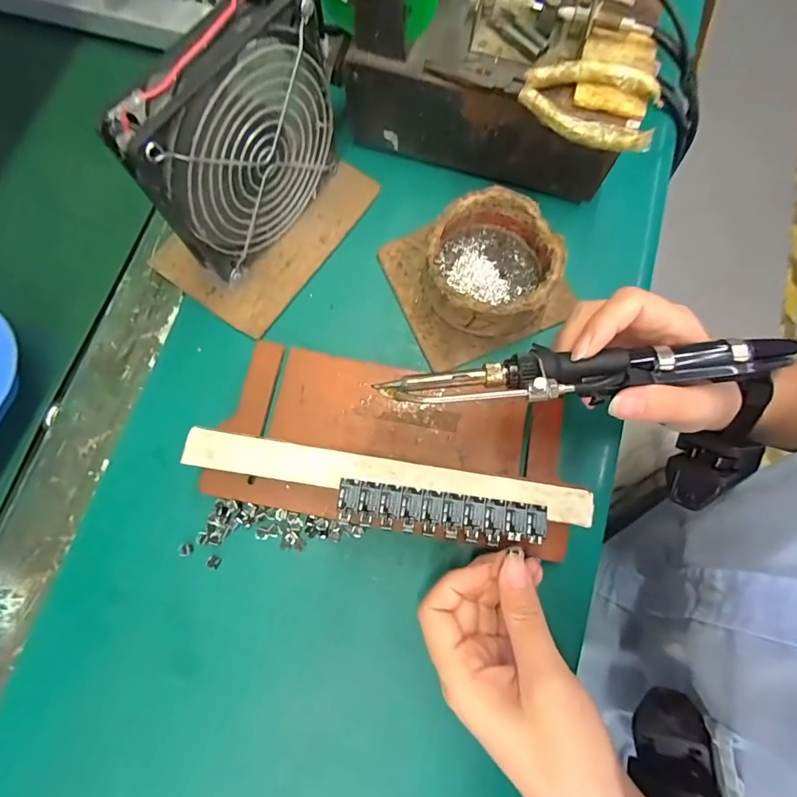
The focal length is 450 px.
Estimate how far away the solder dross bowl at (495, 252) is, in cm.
29.0
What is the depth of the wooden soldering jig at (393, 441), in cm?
26.6
